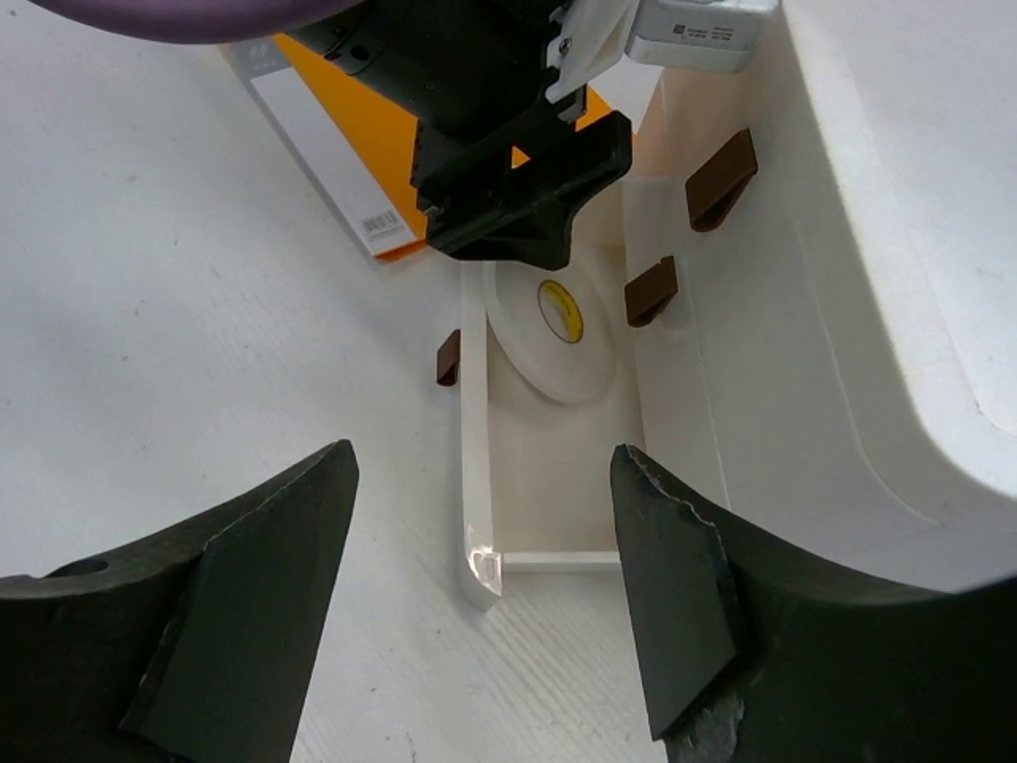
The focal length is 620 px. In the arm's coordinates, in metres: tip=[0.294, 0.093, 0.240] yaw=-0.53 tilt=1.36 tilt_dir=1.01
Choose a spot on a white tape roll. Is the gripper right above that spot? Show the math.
White tape roll: pixel (549, 317)
Spot straight below the gripper: (441, 600)
Error right in the picture ≈ 0.053 m
Error up in the picture ≈ 0.155 m
Picture right, in the arm's axes = (cos(yaw), sin(yaw)) = (cos(-0.53), sin(-0.53)) = (0.863, -0.506)
Picture up, in the arm's axes = (-sin(yaw), cos(yaw)) = (0.506, 0.863)
Move = error right × picture right + error up × picture up = 0.053 × (0.863, -0.506) + 0.155 × (0.506, 0.863) = (0.124, 0.107) m
Goal = tip + move = (0.294, 0.093) + (0.124, 0.107) = (0.418, 0.200) m
Length of the move = √(0.124² + 0.107²) = 0.164 m
Lined up (within 0.02 m)? 0.164 ≥ 0.02, so no
